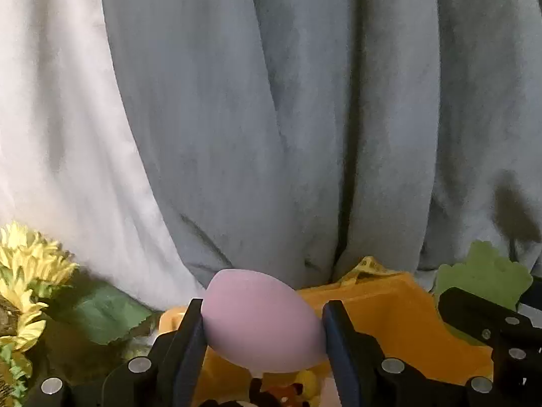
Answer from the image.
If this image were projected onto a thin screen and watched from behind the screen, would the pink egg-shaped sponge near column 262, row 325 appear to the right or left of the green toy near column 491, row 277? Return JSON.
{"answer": "right"}

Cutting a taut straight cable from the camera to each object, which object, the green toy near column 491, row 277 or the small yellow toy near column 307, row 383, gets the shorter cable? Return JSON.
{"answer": "the green toy"}

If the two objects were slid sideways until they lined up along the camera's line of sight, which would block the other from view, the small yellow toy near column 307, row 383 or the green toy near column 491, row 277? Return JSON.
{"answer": "the green toy"}

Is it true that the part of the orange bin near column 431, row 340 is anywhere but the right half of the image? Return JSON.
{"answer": "no"}

